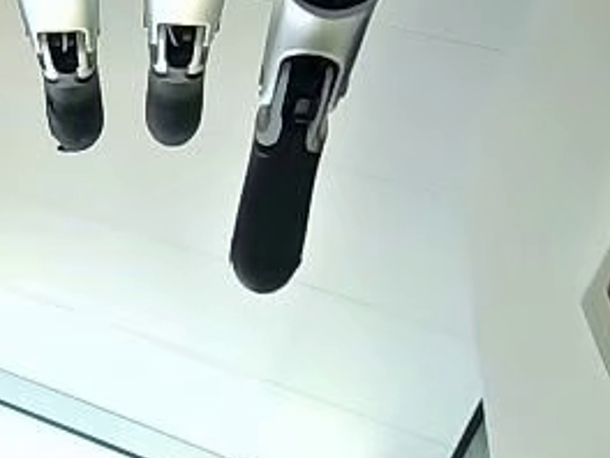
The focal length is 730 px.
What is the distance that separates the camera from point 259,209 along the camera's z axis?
13.2 cm

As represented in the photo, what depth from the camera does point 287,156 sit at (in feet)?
0.44

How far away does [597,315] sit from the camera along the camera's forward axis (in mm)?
517

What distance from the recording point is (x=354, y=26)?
0.425 ft
